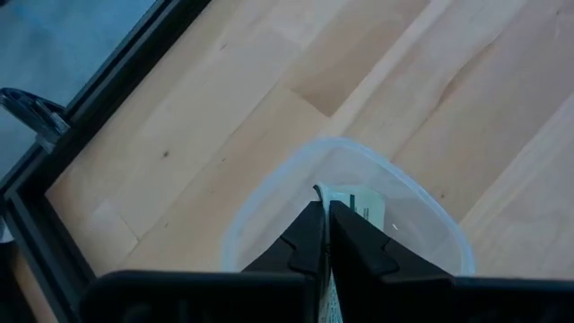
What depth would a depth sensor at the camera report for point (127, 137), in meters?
Around 0.22 metres
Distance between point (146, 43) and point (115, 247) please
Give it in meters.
Around 0.15 metres
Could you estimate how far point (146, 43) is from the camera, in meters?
Around 0.22 metres
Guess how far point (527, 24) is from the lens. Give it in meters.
Around 0.17 metres
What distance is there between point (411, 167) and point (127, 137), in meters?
Around 0.20 metres
